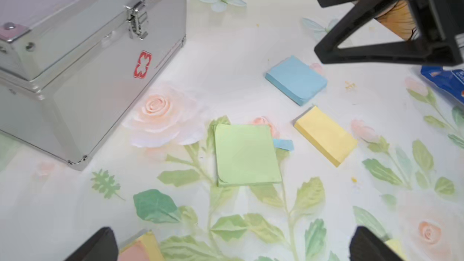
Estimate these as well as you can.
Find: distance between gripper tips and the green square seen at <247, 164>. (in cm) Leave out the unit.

21.8

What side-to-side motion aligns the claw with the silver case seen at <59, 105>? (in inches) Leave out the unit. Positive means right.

-5.8

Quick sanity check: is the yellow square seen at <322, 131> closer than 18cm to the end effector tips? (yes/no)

No.

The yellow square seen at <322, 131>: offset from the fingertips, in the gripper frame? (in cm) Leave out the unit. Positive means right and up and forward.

(12.2, -11.1, 23.8)

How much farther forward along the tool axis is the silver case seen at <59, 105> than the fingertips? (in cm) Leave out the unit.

12.2

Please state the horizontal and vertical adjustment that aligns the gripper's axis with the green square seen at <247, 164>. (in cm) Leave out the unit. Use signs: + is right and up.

(1.4, -11.9)

